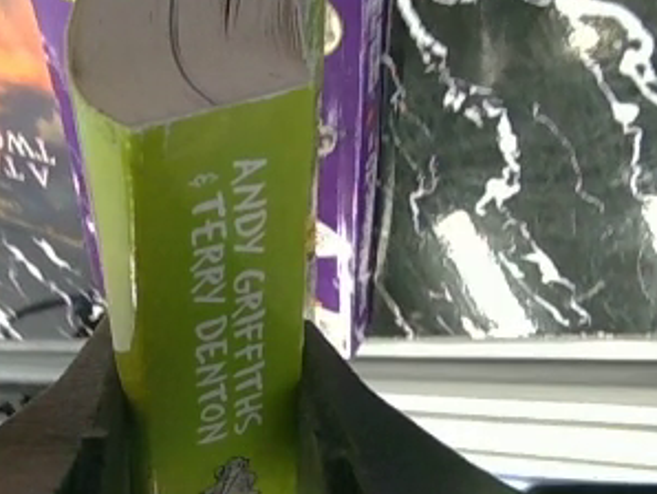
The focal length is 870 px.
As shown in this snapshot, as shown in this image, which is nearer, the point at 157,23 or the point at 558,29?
the point at 157,23

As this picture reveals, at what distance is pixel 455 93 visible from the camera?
11.52 inches

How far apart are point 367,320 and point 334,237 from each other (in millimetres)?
76

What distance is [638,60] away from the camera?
0.848ft

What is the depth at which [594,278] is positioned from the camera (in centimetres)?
33.0

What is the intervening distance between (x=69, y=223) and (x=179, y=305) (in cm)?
33.8

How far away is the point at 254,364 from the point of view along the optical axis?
110 millimetres

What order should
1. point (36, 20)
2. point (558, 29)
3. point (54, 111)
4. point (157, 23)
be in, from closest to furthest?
point (157, 23) < point (558, 29) < point (36, 20) < point (54, 111)

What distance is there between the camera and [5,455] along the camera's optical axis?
8.5 cm

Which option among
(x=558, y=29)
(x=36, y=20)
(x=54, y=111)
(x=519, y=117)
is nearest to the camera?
(x=558, y=29)

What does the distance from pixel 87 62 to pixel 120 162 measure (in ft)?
0.038

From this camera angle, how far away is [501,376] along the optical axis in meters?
0.404

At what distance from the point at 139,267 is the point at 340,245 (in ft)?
0.817

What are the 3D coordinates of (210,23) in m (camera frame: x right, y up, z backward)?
(-0.013, 0.024, -0.092)

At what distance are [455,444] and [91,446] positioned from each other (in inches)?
15.12

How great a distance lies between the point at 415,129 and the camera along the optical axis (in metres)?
0.311

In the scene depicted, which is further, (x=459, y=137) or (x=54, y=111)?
(x=54, y=111)

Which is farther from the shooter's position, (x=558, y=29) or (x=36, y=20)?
(x=36, y=20)

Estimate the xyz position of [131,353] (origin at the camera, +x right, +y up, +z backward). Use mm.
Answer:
(-24, -13, -103)

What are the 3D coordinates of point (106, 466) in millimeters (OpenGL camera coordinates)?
(-25, -24, -94)

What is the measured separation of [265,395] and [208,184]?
0.035 m

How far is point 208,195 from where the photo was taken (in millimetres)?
92

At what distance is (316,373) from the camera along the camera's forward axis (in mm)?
116
